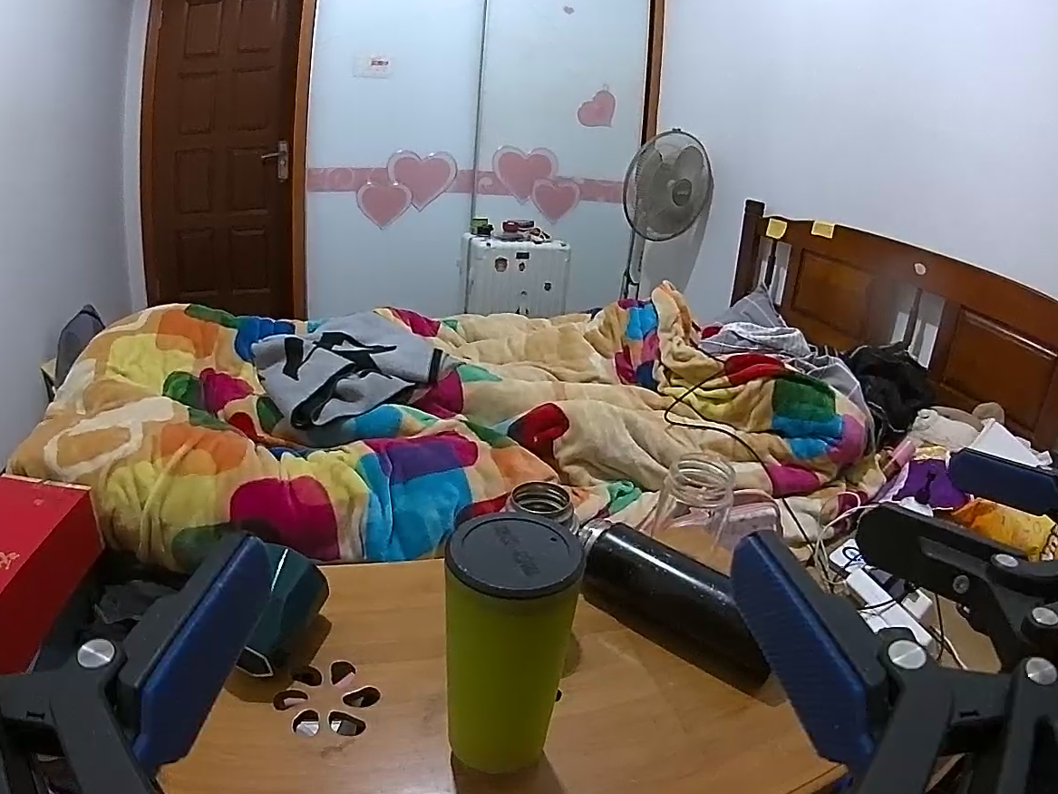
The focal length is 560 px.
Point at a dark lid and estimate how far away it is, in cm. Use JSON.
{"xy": [515, 556], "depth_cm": 24.7}
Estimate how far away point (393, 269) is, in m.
2.317
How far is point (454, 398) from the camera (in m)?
0.973
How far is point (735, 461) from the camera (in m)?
0.916
